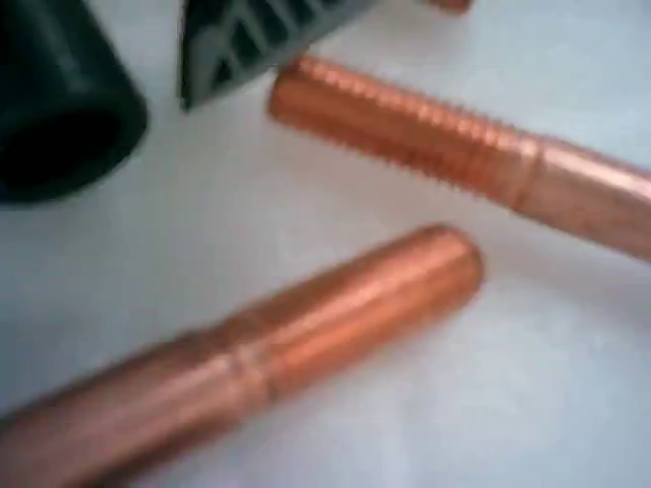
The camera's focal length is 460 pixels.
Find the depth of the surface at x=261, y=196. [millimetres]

115 mm

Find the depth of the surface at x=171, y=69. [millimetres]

103 mm

